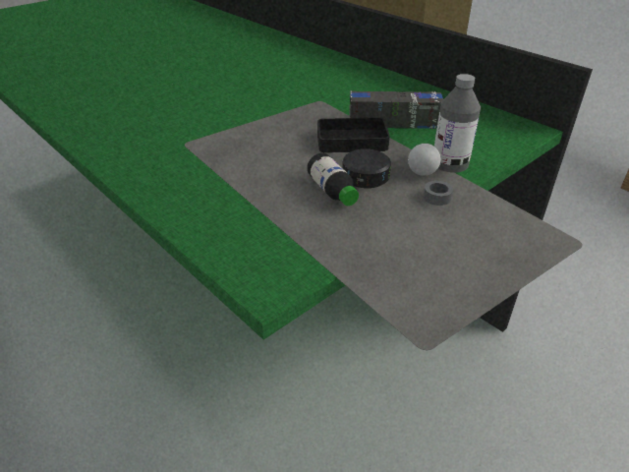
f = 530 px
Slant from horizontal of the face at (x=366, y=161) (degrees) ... 0°
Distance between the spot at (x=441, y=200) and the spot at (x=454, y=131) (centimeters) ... 13.2 centimeters
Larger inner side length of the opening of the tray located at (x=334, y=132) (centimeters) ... 12.9 centimeters
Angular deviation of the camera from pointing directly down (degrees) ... 52°
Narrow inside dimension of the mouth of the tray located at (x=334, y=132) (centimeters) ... 8.5 centimeters
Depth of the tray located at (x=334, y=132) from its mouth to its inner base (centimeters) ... 2.4 centimeters
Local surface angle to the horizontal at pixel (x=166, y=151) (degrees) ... 0°
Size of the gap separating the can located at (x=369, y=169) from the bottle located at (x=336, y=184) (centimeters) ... 0.9 centimeters
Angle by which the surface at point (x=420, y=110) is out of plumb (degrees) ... 0°
